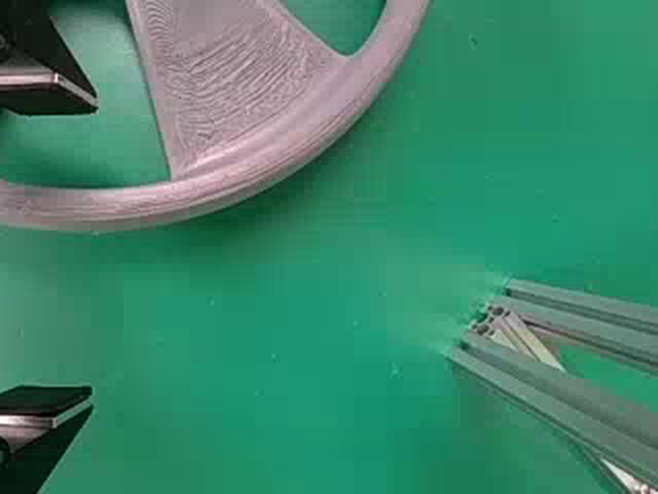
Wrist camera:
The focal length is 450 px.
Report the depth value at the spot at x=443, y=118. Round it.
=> About 24 cm.
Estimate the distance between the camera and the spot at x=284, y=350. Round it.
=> Estimated at 23 cm.
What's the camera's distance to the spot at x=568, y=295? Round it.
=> It's 23 cm away.
